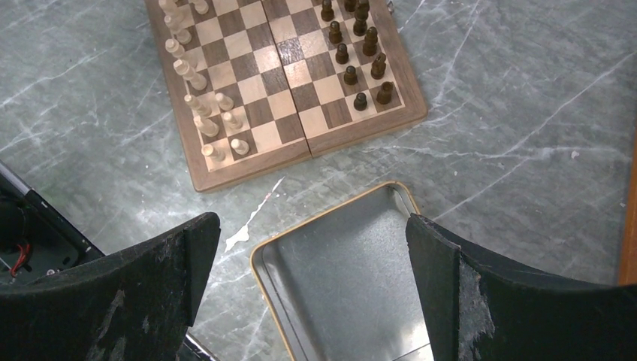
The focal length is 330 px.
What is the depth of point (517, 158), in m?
0.39
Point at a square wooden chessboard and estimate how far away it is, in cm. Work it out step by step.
Location: (259, 49)
Edge pixels: (171, 97), (399, 37)
Apparent size = √((399 − 171)² + (97 − 37)²) = 236 px
Actual size ≈ 28.6 cm
Depth = focal length × actual size / apparent size = 330 × 28.6 / 236 = 40.0 cm
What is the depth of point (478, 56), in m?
0.40
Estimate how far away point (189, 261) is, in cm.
11.7
